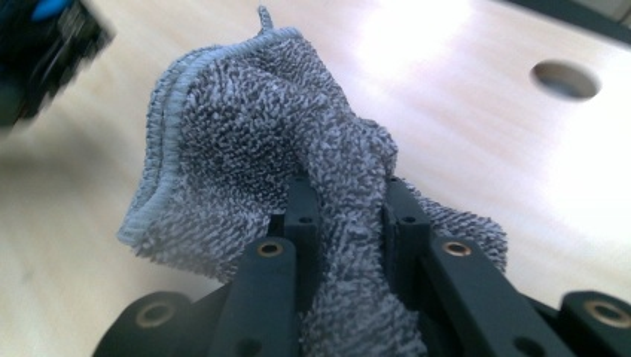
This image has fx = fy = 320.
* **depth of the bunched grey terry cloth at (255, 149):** 0.102m.
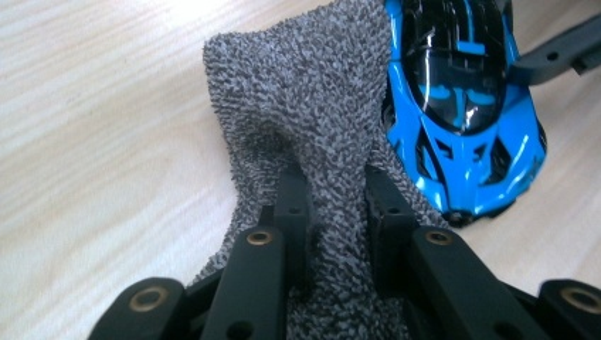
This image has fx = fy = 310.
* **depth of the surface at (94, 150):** 0.127m.
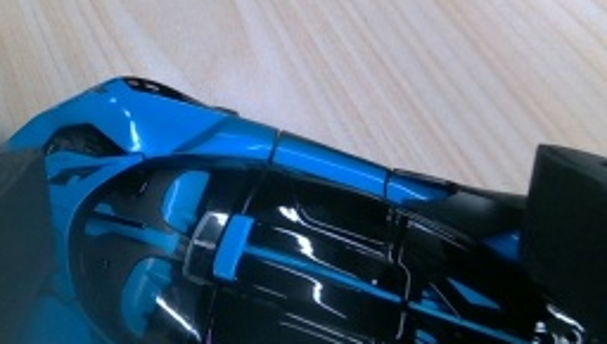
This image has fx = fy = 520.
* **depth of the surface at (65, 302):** 0.089m.
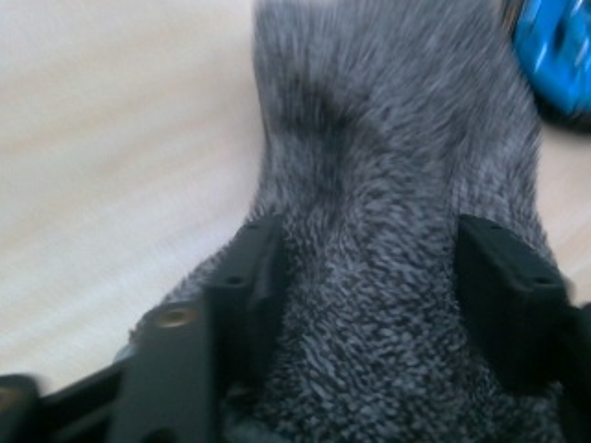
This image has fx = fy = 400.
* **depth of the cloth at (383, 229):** 0.091m.
